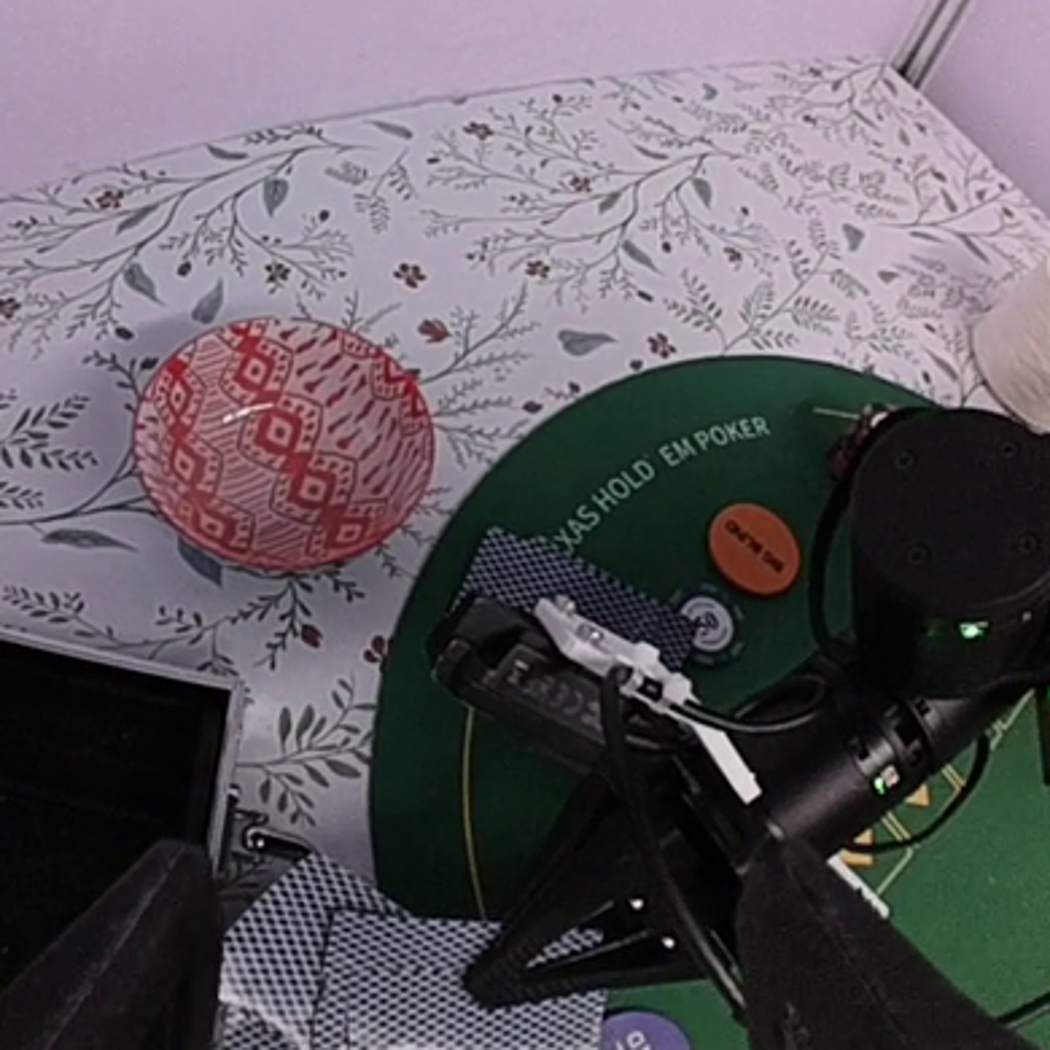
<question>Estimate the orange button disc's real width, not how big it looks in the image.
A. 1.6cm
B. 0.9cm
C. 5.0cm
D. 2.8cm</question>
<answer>C</answer>
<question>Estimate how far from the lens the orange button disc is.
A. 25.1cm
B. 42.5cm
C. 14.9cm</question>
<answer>B</answer>
